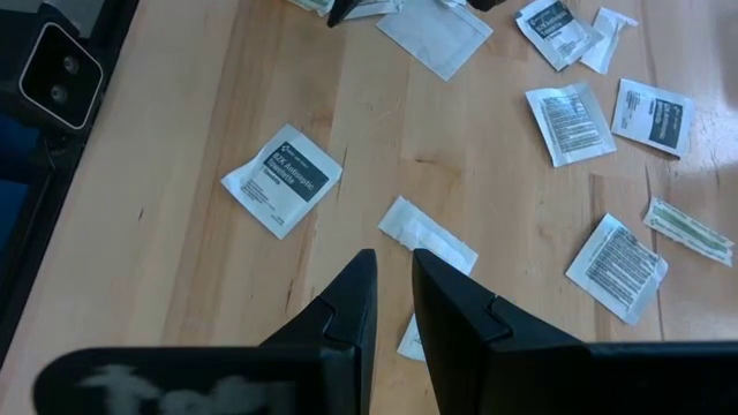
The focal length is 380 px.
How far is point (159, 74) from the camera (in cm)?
23.6
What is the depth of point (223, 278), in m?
0.208
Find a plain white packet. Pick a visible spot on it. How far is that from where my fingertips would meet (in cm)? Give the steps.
Where the fingertips would meet: pixel (403, 268), depth ≈ 10.9 cm
Plain white packet: pixel (429, 235), depth ≈ 22.8 cm
Ahead = object depth − fingertip depth = 22.8 − 10.9 = 11.9 cm
Right of the fingertips ≈ 2.7 cm
Down from the fingertips ≈ 0.0 cm
Straight-line distance = √(ahead² + right² + down²) = √(11.9² + 2.7² + 0.0²) = 12.2 cm
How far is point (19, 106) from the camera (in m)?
0.177
